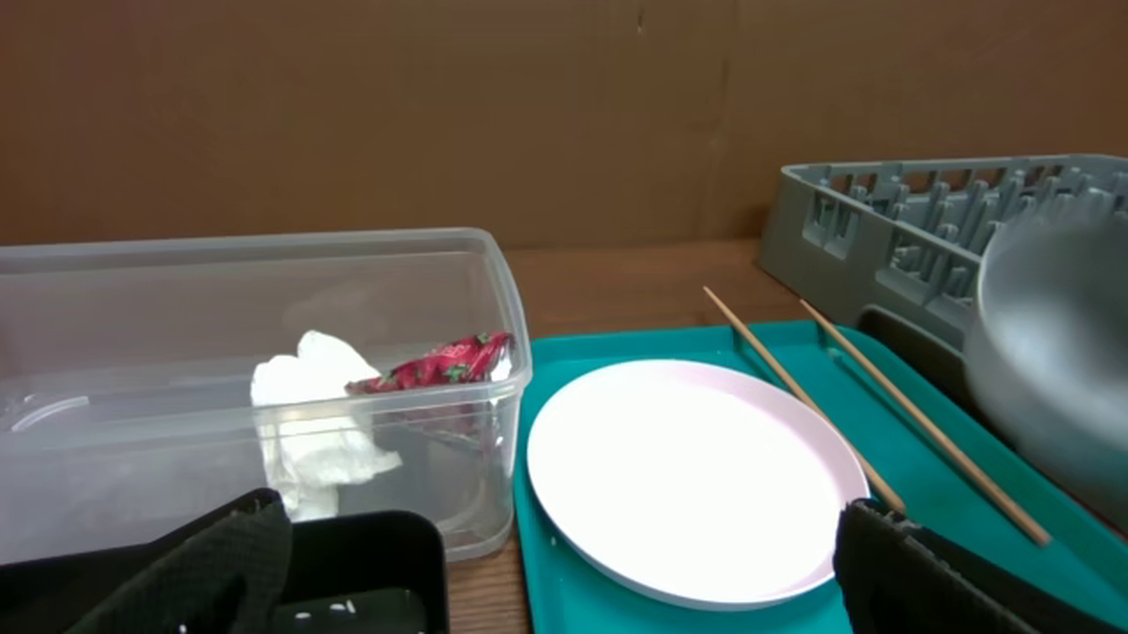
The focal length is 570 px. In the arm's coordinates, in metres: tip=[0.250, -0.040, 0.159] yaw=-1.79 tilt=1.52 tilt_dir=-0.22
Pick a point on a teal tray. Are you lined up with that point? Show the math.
Teal tray: pixel (1079, 569)
Going straight down, the gripper lands: below the picture
Error right in the picture ≈ 0.274 m
Error up in the picture ≈ 0.128 m
Picture right, in the arm's axes = (cos(yaw), sin(yaw)) = (cos(-1.79), sin(-1.79)) = (-0.217, -0.976)
Picture up, in the arm's axes = (-sin(yaw), cos(yaw)) = (0.976, -0.217)
Move = error right · picture right + error up · picture up = 0.274 · (-0.217, -0.976) + 0.128 · (0.976, -0.217) = (0.065, -0.295) m
New position = tip + move = (0.250, -0.040) + (0.065, -0.295) = (0.315, -0.335) m
Length of the move = √(0.065² + (-0.295)²) = 0.302 m
Lined up (within 0.02 m)? 0.302 ≥ 0.02, so no
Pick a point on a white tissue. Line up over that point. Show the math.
White tissue: pixel (323, 455)
Going straight down, the gripper lands: below the picture
Error right in the picture ≈ -0.096 m
Error up in the picture ≈ 0.114 m
Picture right, in the arm's axes = (cos(yaw), sin(yaw)) = (cos(-1.79), sin(-1.79)) = (-0.217, -0.976)
Picture up, in the arm's axes = (-sin(yaw), cos(yaw)) = (0.976, -0.217)
Move = error right · picture right + error up · picture up = -0.096 · (-0.217, -0.976) + 0.114 · (0.976, -0.217) = (0.132, 0.069) m
New position = tip + move = (0.250, -0.040) + (0.132, 0.069) = (0.382, 0.029) m
Length of the move = √(0.132² + 0.069²) = 0.149 m
Already lined up (within 0.02 m)? 0.149 ≥ 0.02, so no
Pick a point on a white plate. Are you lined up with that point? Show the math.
White plate: pixel (695, 476)
Going straight down, the gripper lands: below the picture
Error right in the picture ≈ 0.084 m
Error up in the picture ≈ 0.180 m
Picture right, in the arm's axes = (cos(yaw), sin(yaw)) = (cos(-1.79), sin(-1.79)) = (-0.217, -0.976)
Picture up, in the arm's axes = (-sin(yaw), cos(yaw)) = (0.976, -0.217)
Move = error right · picture right + error up · picture up = 0.084 · (-0.217, -0.976) + 0.180 · (0.976, -0.217) = (0.157, -0.121) m
New position = tip + move = (0.250, -0.040) + (0.157, -0.121) = (0.407, -0.161) m
Length of the move = √(0.157² + (-0.121)²) = 0.198 m
Lined up (within 0.02 m)? 0.198 ≥ 0.02, so no
